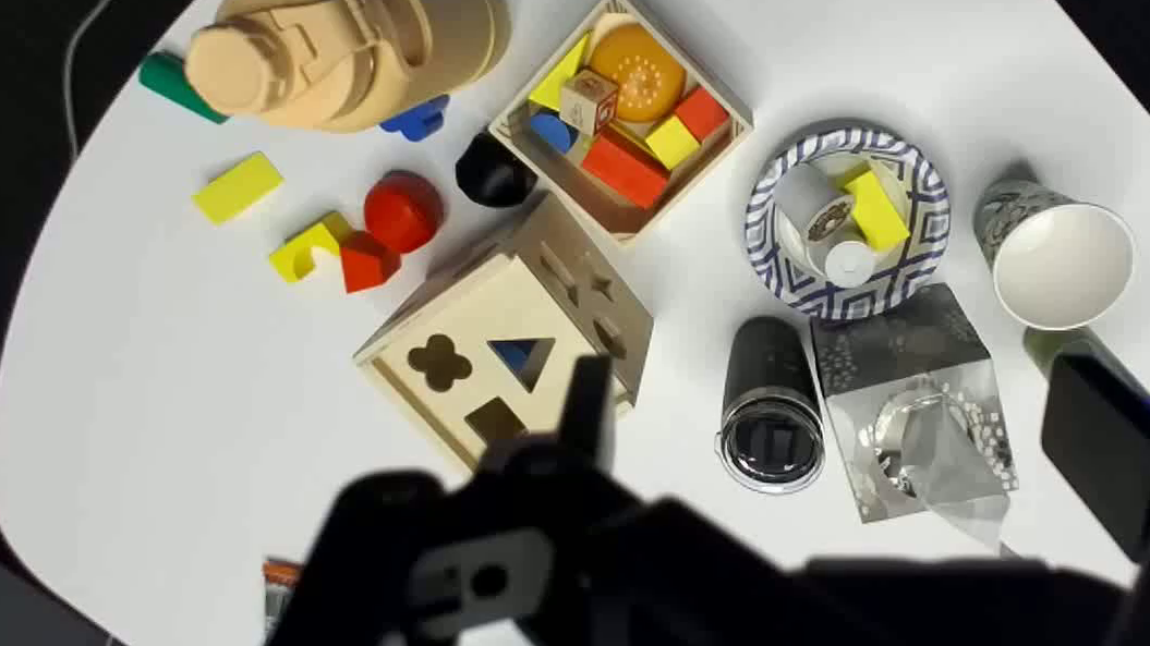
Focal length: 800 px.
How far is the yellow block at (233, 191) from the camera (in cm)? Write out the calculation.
Physical span ≈ 6.8 cm
Edges: (203, 213), (271, 164)
Span in the image = √((271 − 203)² + (213 − 164)²) = 84 px
Distance from the camera = focal length × physical span ÷ span in the image = 800 × 6.8 ÷ 84 = 64.8 cm
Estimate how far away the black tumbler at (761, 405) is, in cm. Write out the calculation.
Physical span ≈ 6.5 cm
Edges: (723, 405), (818, 405)
Span in the image = 818 − 723 = 95 px
Distance from the camera = focal length × physical span ÷ span in the image = 800 × 6.5 ÷ 95 = 54.7 cm
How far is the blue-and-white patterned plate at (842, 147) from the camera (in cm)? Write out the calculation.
Physical span ≈ 14.8 cm
Edges: (763, 282), (930, 163)
Span in the image = √((930 − 763)² + (282 − 163)²) = 205 px
Distance from the camera = focal length × physical span ÷ span in the image = 800 × 14.8 ÷ 205 = 57.8 cm
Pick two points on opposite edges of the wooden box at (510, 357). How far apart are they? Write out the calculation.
Physical span ≈ 18.8 cm
Edges: (421, 427), (617, 274)
Span in the image = √((617 − 421)² + (427 − 274)²) = 249 px
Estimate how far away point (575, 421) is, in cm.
12.9
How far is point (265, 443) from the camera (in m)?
0.765
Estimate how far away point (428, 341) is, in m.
0.557
